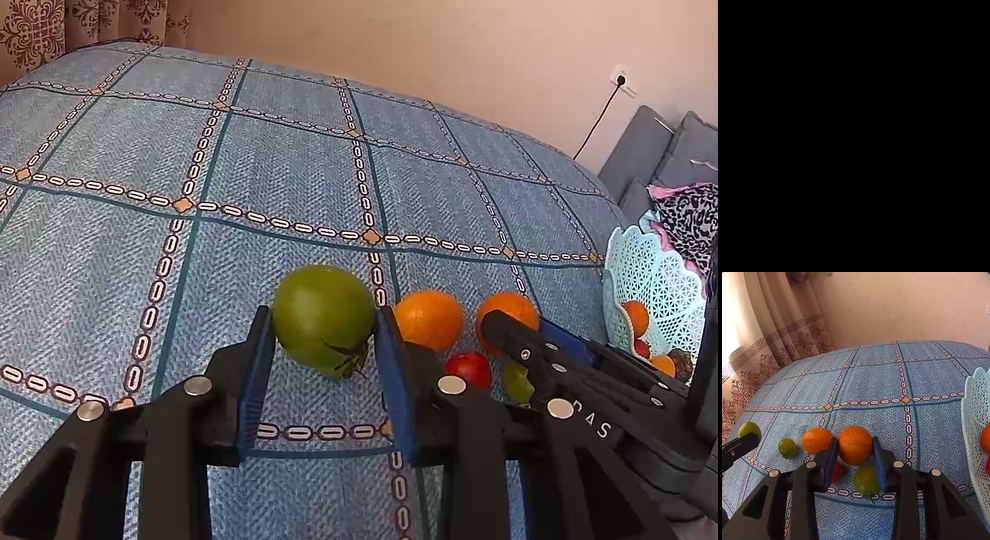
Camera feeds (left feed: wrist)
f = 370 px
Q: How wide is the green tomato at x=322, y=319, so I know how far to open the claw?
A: I'd put it at 34 millimetres.
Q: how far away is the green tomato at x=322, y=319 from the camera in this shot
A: I'd say 108 millimetres.
